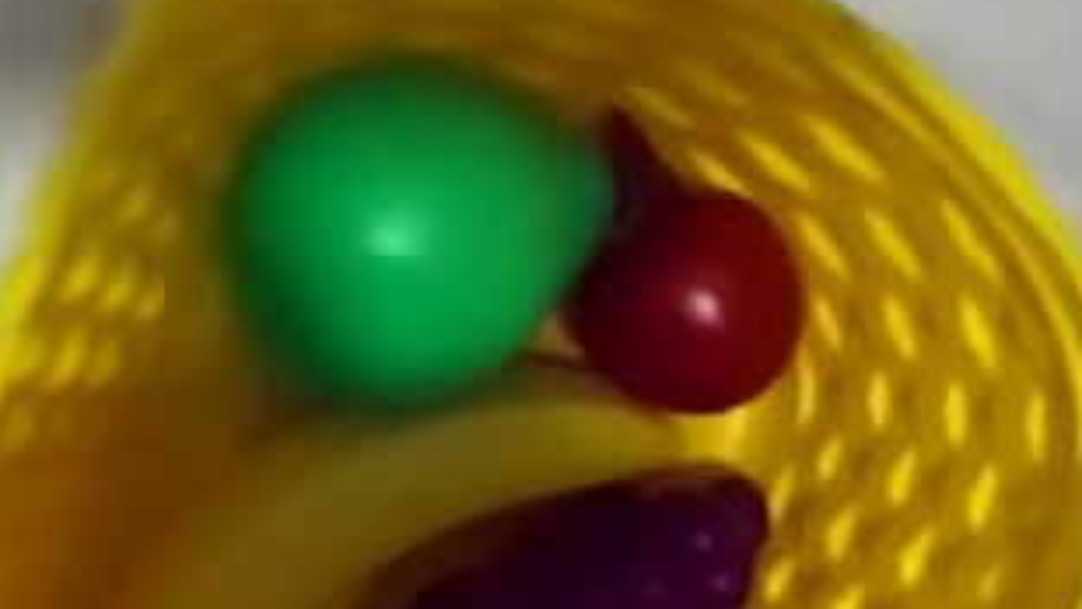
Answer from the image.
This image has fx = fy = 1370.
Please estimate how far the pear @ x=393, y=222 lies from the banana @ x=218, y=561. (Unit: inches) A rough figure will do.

3

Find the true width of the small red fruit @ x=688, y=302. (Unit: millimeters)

44

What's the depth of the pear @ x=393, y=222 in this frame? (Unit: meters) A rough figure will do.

0.22

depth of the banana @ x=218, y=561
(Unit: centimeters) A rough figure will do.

26

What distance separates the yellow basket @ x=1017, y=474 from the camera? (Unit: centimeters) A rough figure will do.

24

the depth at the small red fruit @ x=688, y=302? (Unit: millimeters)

254

